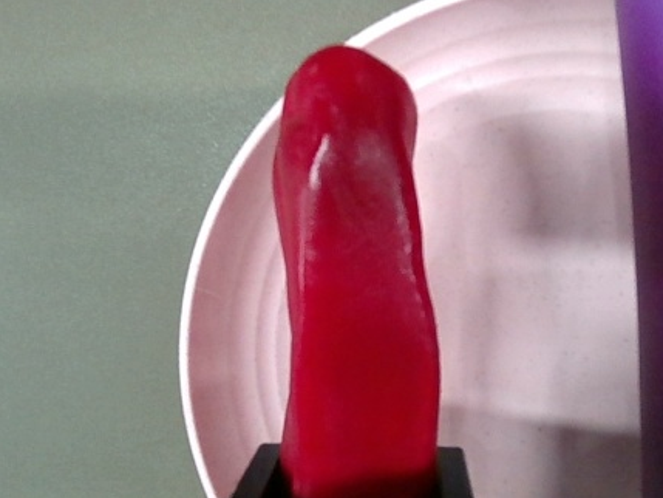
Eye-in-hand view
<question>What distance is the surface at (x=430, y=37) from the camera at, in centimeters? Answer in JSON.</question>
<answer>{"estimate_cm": 14.3}</answer>
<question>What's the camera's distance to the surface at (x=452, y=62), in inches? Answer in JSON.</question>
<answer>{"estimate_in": 5.8}</answer>
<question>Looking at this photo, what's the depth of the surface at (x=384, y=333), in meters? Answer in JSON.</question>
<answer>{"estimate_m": 0.121}</answer>
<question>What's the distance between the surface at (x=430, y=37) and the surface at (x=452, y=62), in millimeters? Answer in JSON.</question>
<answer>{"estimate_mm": 9}</answer>
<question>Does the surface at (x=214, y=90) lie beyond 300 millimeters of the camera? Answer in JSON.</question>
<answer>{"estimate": false}</answer>
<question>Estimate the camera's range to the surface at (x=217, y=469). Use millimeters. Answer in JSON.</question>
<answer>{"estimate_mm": 171}</answer>
